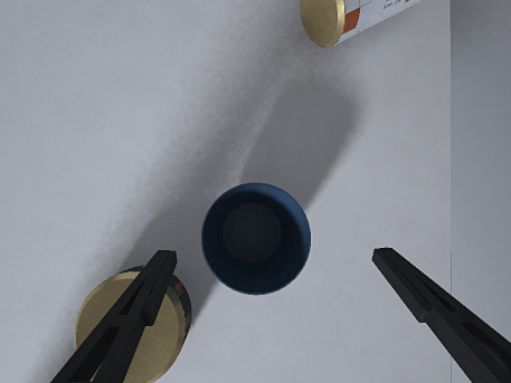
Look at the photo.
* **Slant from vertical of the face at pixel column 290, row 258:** 9°
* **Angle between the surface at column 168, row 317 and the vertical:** 90°
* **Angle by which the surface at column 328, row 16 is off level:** 90°
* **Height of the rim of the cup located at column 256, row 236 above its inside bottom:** 2.2in
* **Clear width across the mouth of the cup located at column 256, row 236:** 2.9in
